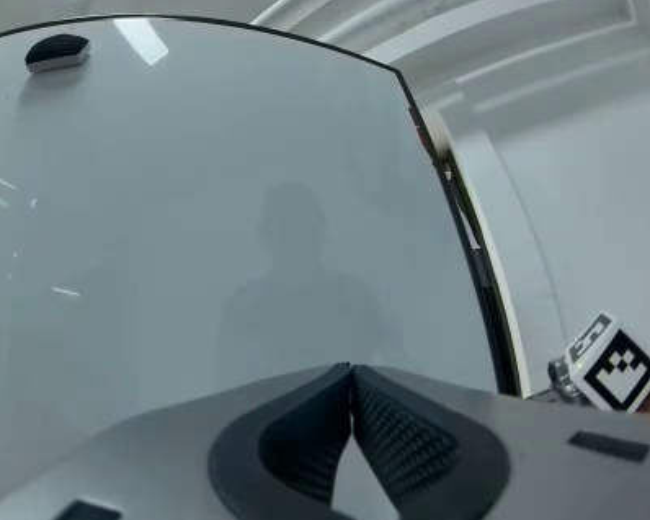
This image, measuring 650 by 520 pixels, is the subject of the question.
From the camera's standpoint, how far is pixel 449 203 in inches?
15.54

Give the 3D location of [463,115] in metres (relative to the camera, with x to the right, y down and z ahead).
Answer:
(0.452, -0.480, 0.661)

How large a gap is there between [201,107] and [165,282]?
0.799ft

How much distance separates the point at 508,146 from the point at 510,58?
0.428 metres

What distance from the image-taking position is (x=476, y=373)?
11.65 inches

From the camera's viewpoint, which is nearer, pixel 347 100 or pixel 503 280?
pixel 347 100

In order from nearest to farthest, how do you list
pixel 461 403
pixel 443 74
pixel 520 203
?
1. pixel 461 403
2. pixel 520 203
3. pixel 443 74

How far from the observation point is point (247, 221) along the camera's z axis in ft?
0.873

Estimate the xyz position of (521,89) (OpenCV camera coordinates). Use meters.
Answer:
(0.672, -0.590, 0.579)

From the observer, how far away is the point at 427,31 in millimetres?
626

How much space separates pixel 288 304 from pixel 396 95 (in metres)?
0.502

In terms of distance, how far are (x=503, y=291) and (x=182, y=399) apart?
0.674 metres

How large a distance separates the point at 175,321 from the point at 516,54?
4.115ft

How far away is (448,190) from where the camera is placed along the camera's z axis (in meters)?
0.406

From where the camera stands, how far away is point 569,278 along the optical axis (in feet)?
1.533

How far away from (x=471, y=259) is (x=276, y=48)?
54.3 centimetres

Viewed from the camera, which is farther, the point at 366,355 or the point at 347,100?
the point at 347,100

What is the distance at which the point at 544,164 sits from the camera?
1.743 feet

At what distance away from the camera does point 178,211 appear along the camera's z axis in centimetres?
24.3

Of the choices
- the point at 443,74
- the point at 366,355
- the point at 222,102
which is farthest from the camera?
the point at 443,74

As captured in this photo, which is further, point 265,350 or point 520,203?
point 520,203

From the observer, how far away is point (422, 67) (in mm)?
762

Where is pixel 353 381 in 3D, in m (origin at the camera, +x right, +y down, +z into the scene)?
(0.012, 0.054, 0.103)
